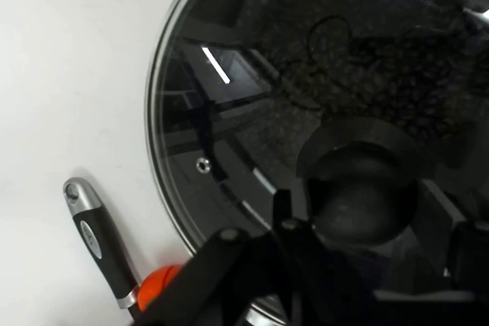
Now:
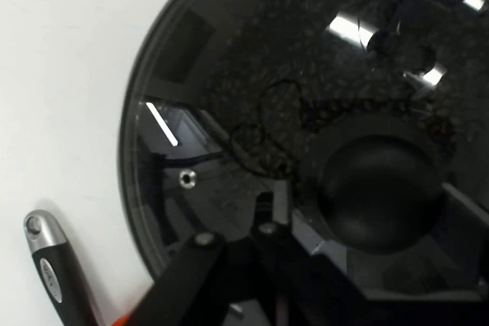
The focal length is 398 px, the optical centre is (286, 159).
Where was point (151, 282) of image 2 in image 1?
[180, 240]
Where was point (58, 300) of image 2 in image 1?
[99, 257]
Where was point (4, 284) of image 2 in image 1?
[51, 241]
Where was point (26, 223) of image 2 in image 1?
[65, 189]
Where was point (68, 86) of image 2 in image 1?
[91, 62]
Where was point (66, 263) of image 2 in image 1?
[103, 224]
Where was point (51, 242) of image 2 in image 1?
[88, 206]
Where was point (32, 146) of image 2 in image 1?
[64, 119]
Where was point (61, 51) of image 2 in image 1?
[83, 29]
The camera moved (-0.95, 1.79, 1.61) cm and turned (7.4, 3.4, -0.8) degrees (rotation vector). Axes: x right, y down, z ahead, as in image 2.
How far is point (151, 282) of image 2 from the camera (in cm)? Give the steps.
Same point in image 1: (180, 240)
Lens distortion: small
Corrected for the turn = (180, 240) rotated by (-7.4, -3.4, 0.8) degrees = (148, 296)
Parallax in y = 296 − 282 = 14 px
Pixels from centre = 296 − 159 = 137 px
Depth = (focal length × move down − pixels from centre × move ahead) ÷ parallax = (398 × 1.79 − 137 × 1.61) ÷ 14 = (712.42 − 220.57) ÷ 14 = 491.85 ÷ 14 = 35.1 cm
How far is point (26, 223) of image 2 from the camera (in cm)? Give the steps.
Same point in image 1: (65, 189)
Lens distortion: small
Corrected for the turn = (65, 189) rotated by (-7.4, -3.4, 0.8) degrees = (28, 240)
Parallax in y = 240 − 223 = 17 px
Pixels from centre = 240 − 159 = 81 px
Depth = (focal length × move down − pixels from centre × move ahead) ÷ parallax = (398 × 1.79 − 81 × 1.61) ÷ 17 = (712.42 − 130.41) ÷ 17 = 582.01 ÷ 17 = 34.2 cm
